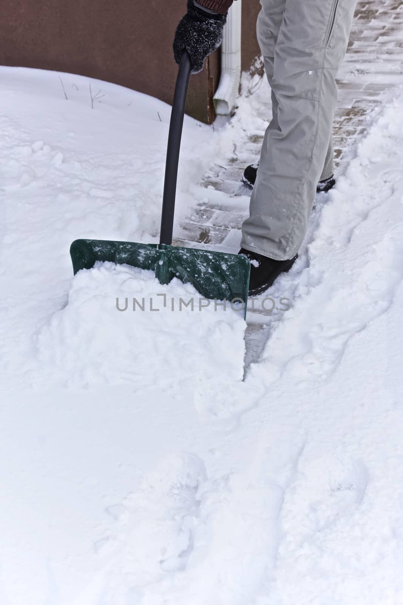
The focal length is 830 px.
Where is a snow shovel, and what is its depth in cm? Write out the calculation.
Position in the image: (164, 254)
Edge pixels: (182, 281), (184, 51)
Size in pixels = √((184 − 182)² + (281 − 51)²) = 230 px
Actual size ≈ 60.7 cm
Distance = focal length × actual size ÷ size in pixels = 830 × 60.7 ÷ 230 = 219.0 cm
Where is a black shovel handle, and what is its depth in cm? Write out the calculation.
Position in the image: (174, 148)
Edge pixels: (163, 242), (185, 50)
Size in pixels = √((185 − 163)² + (242 − 50)²) = 193 px
Actual size ≈ 51.3 cm
Distance = focal length × actual size ÷ size in pixels = 830 × 51.3 ÷ 193 = 220.6 cm
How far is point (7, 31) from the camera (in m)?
3.48
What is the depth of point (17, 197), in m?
2.64
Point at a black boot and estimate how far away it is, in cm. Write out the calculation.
Position in the image: (253, 173)
Edge pixels: (243, 174), (334, 185)
Size in pixels = √((334 − 243)² + (185 − 174)²) = 92 px
Actual size ≈ 33.2 cm
Distance = focal length × actual size ÷ size in pixels = 830 × 33.2 ÷ 92 = 299.5 cm
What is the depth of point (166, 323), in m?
2.14
